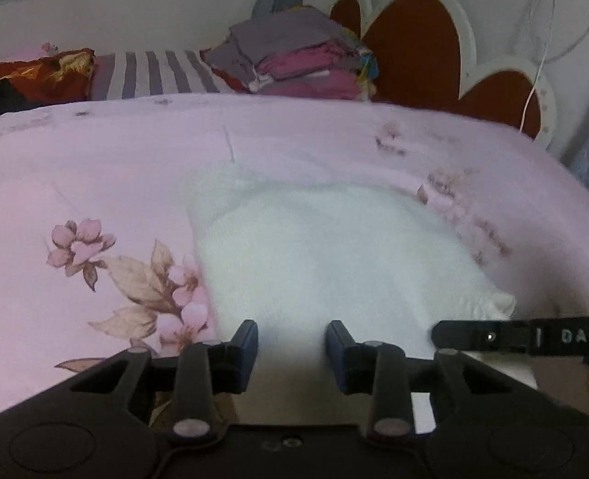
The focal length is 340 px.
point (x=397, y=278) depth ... 19.8 centimeters
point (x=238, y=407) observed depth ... 14.0 centimeters
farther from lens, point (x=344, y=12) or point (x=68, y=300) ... Point (x=344, y=12)
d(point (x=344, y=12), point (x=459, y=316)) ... 186.1 centimeters
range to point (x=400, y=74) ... 129.5 centimeters
